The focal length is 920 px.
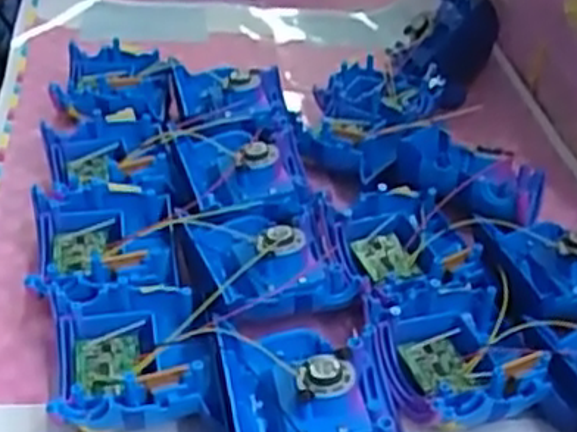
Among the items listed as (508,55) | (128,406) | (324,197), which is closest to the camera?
(128,406)

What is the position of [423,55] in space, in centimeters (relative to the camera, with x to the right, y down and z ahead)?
(10.7, -12.8, 73.2)

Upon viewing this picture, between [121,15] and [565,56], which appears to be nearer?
[565,56]

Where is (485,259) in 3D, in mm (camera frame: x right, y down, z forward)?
(110, 24, 514)

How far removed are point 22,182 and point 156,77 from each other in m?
0.134

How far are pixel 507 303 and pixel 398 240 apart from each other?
89 millimetres

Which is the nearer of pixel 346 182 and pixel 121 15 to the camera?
pixel 346 182

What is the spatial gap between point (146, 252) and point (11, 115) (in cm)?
23.2

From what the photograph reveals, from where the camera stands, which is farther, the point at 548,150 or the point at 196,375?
the point at 548,150

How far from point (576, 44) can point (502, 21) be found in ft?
0.341

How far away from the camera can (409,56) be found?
28.86 inches

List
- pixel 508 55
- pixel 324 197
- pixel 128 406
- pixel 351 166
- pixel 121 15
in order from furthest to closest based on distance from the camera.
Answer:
pixel 121 15 > pixel 508 55 > pixel 351 166 > pixel 324 197 > pixel 128 406

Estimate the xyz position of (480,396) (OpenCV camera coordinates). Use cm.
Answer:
(8.9, 8.3, 42.5)

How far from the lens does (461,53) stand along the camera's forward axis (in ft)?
2.356

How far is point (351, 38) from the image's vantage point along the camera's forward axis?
2.850 feet

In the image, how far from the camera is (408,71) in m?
0.722

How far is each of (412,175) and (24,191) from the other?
9.64 inches

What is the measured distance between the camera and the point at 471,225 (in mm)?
534

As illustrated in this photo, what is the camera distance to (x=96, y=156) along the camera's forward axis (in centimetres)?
57.6

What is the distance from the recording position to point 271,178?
552mm

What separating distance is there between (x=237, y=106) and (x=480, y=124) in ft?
0.631

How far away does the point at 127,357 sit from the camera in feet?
1.467

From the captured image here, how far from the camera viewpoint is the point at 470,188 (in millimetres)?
546
